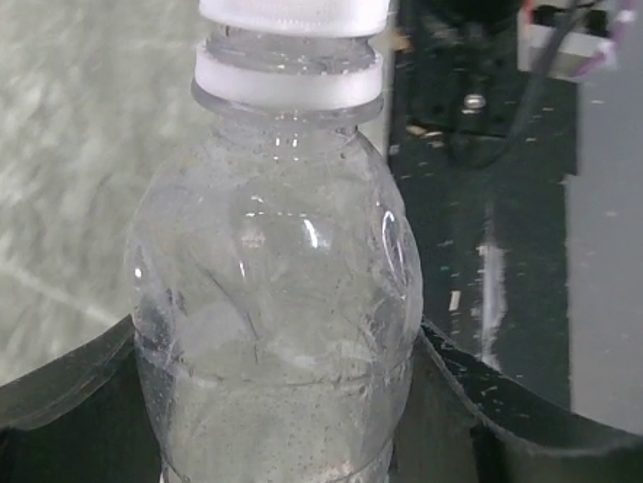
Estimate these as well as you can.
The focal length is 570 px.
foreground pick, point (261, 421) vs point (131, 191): Point (261, 421).
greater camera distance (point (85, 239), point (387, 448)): Point (85, 239).
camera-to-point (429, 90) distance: 35.6 cm.
